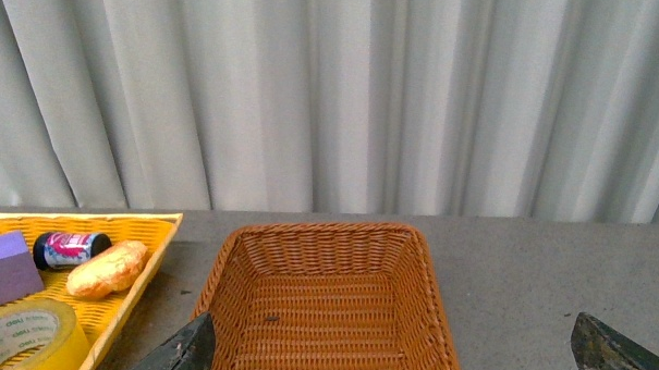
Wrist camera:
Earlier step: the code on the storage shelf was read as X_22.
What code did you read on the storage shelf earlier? The code on the storage shelf was X_22.
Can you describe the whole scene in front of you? A brown basket stands in the middle of a grey surface, and a yellow container on the left holds a purple block, a dark cylinder with a pink label, a bread-like item and a yellow roll. A light grey curtain hangs across the background. Dark tips, probably your gripper's fingers, show at the bottom edge.
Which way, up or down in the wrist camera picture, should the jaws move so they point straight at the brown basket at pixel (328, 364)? down
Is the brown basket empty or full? The brown basket looks empty.
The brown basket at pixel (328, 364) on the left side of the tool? Yes.
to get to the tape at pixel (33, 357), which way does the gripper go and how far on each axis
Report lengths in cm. 28.4 to the left; 21.7 down; 19.0 forward
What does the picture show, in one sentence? A brown woven basket sits on a grey surface next to a yellow container holding several items, with a pale curtain behind them.
